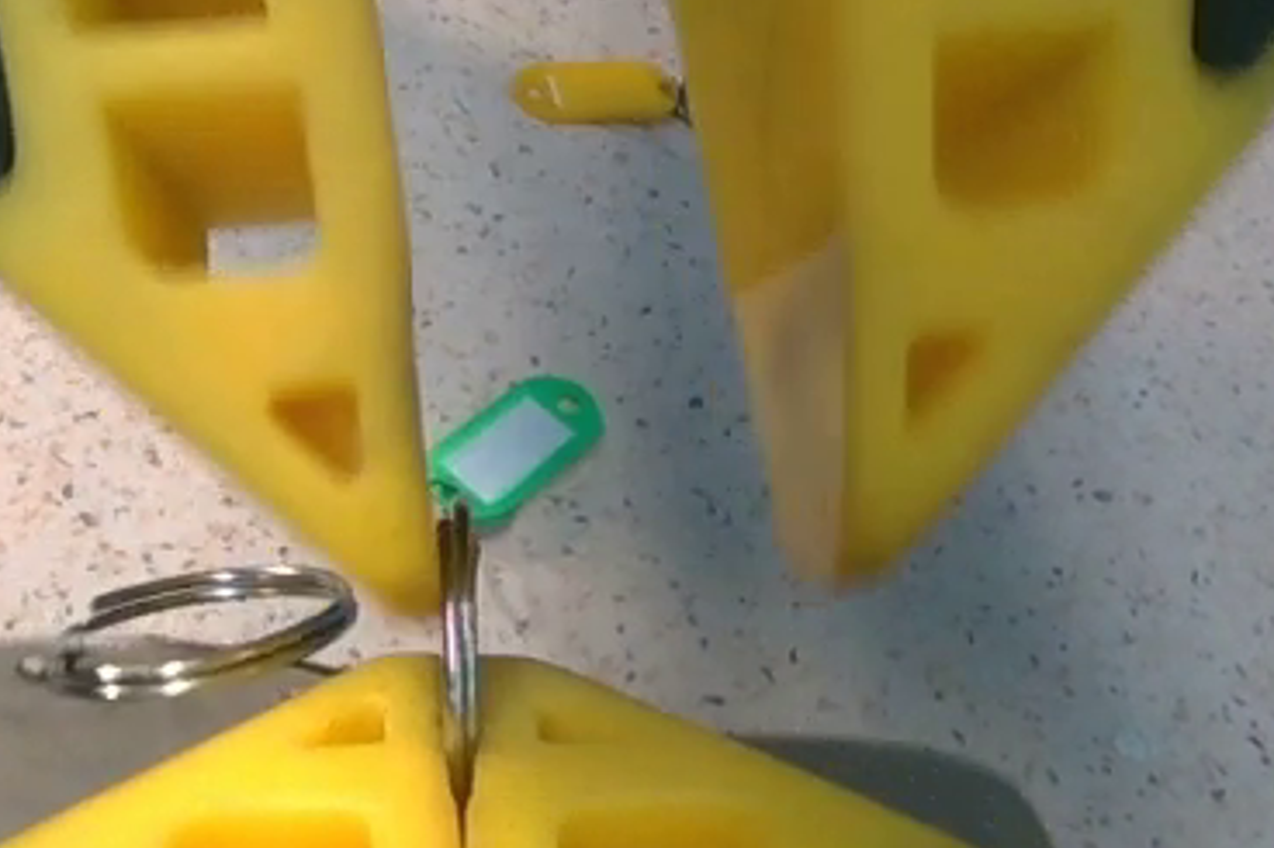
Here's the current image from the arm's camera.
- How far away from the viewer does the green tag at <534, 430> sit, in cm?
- Somewhere near 31 cm.
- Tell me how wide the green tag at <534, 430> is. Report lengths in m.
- I'd estimate 0.02 m.
